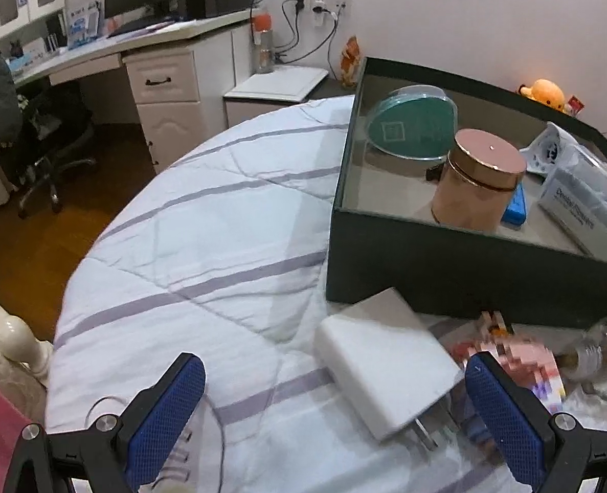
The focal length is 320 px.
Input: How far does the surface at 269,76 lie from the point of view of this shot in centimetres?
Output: approximately 114.2cm
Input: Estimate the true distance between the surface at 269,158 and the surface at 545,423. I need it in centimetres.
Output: approximately 21.7cm
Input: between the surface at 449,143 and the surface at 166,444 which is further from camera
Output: the surface at 449,143
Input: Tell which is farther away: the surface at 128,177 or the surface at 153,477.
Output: the surface at 128,177
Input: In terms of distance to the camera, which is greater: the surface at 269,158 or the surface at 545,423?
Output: the surface at 269,158
